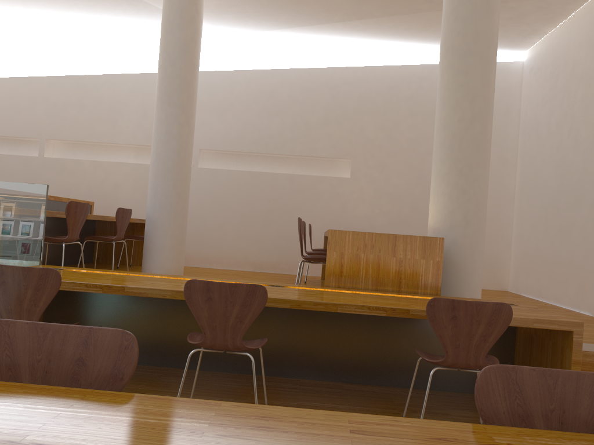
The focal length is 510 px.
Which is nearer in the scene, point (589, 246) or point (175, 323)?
point (175, 323)

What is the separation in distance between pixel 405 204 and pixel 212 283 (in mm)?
5049

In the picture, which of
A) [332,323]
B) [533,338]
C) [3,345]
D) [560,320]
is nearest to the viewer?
[3,345]

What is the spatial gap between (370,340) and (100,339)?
2.40 metres

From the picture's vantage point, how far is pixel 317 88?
710cm

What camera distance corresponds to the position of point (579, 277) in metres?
5.09

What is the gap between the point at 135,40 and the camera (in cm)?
736

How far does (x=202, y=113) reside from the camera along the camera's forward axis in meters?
7.17

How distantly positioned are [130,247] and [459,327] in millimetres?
5172

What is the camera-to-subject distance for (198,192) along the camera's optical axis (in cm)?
714

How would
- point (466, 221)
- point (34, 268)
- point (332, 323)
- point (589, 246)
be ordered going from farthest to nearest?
1. point (589, 246)
2. point (466, 221)
3. point (332, 323)
4. point (34, 268)

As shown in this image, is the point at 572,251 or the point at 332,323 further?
the point at 572,251

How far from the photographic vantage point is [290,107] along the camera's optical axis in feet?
23.3

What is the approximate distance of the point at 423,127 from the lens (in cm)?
702

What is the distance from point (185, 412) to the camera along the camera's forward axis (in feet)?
3.03

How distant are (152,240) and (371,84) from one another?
147 inches

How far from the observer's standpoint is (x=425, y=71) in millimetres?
7042

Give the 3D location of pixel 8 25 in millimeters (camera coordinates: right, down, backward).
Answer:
(-4115, -2822, -7349)

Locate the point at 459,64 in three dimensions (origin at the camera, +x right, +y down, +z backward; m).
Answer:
(1.21, -1.18, -3.84)

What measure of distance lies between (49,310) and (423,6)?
4.87 m

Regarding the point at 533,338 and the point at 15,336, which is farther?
the point at 533,338

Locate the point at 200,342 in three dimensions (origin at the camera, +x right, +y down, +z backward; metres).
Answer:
(-0.45, 0.56, -2.39)

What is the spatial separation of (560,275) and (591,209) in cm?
88
